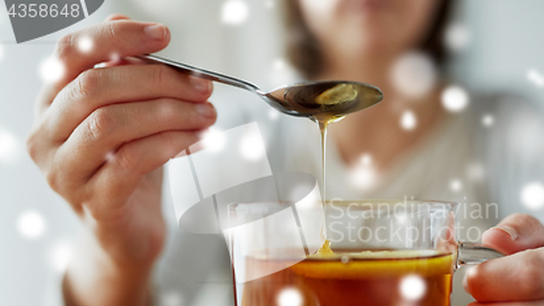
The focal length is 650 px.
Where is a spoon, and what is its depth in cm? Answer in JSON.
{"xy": [297, 94], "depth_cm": 29.2}
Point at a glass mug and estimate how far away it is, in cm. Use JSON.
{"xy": [348, 304], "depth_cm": 22.9}
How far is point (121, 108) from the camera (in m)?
0.299
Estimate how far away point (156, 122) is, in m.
0.300
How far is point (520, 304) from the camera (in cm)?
25.6
